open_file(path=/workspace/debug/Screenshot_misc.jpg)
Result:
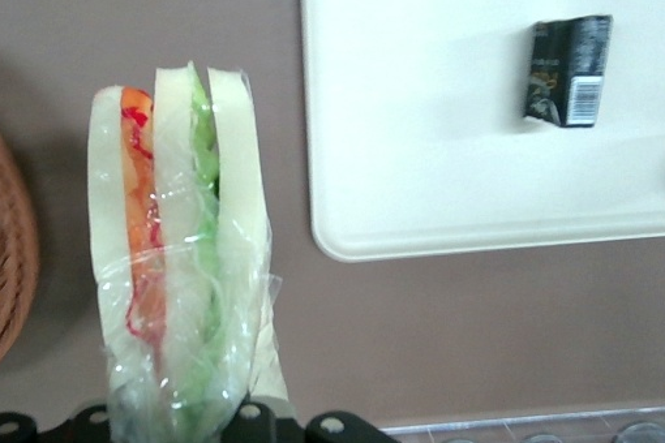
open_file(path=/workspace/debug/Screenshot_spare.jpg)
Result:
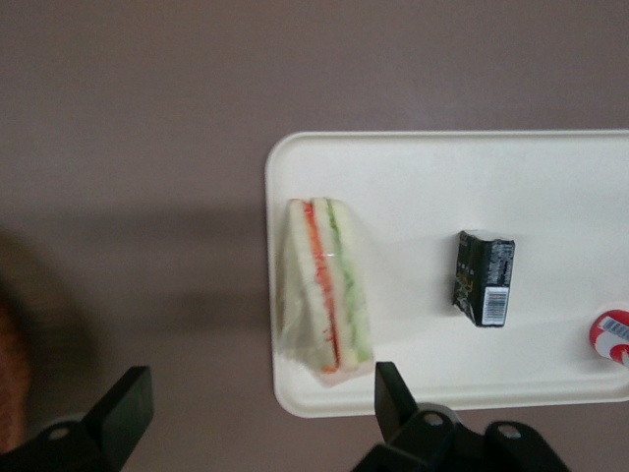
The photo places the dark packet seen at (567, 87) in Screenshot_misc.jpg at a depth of 34.3 centimetres.
